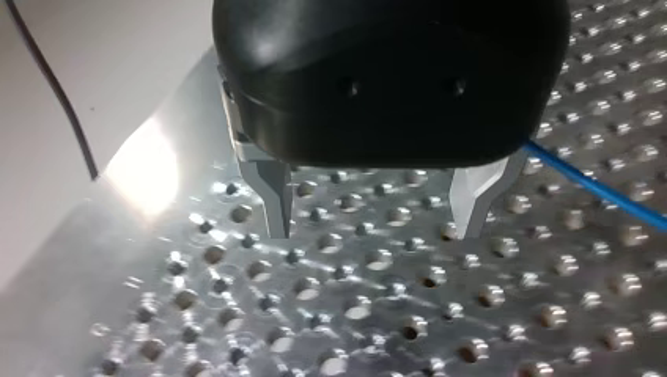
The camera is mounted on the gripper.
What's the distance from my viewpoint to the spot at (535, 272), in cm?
Approx. 16.8 cm.
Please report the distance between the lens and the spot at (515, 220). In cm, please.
Approx. 18.0 cm.
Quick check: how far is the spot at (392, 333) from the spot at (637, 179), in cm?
Approx. 11.2 cm.
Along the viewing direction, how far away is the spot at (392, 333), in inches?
Approx. 6.4 in.
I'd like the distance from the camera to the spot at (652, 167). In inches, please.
Approx. 7.3 in.
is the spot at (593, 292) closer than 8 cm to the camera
No.
